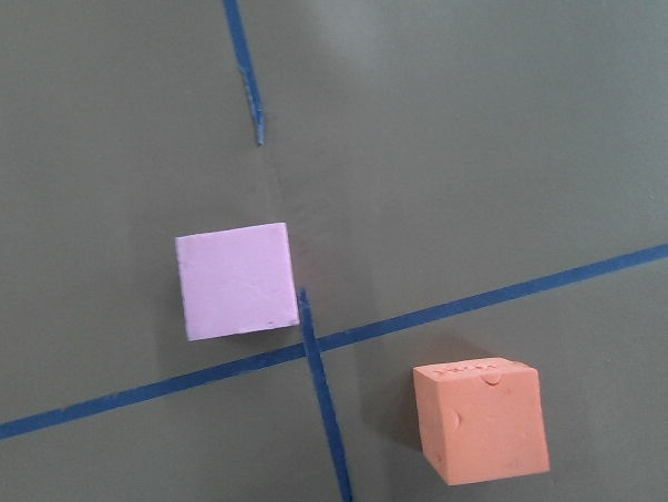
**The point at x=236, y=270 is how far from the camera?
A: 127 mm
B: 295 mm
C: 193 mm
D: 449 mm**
B

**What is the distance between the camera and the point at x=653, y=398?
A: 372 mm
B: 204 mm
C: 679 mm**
A

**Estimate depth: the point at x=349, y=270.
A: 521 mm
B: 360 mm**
B

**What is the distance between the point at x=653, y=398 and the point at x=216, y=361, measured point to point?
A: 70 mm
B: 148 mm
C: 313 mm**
C

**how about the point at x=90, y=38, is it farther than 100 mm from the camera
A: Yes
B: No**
A

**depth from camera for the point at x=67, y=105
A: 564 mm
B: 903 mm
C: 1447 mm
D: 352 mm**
D

